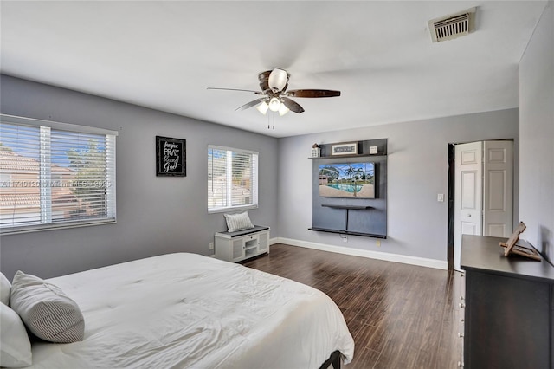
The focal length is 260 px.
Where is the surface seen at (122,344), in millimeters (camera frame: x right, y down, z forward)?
(-772, 798, 1275)

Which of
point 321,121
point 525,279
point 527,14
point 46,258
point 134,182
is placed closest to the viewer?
point 525,279

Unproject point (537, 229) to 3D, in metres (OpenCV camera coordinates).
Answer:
(1.76, 0.30, 1.73)

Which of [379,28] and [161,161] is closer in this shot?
[379,28]

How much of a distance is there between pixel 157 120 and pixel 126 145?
0.62m

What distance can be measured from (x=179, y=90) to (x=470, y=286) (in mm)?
3245

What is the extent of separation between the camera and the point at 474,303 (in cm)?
140

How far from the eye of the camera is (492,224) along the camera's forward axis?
3799 millimetres

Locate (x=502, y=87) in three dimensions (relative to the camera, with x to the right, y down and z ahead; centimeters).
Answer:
(260, -112, 295)

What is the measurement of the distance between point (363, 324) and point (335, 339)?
3.43 feet

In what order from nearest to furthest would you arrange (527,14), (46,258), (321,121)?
(527,14) < (46,258) < (321,121)

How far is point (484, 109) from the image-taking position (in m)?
3.87

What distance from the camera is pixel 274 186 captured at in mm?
6270

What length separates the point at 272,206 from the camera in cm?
615

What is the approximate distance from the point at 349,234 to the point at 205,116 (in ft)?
11.5

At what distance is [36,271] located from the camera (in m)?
2.77

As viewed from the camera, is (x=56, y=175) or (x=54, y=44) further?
(x=56, y=175)

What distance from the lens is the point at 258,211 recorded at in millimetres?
5738

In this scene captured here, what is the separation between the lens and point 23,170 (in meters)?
2.70

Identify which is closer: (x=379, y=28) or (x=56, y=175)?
(x=379, y=28)

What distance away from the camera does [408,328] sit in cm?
255

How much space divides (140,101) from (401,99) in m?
3.50

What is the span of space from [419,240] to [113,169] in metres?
4.96
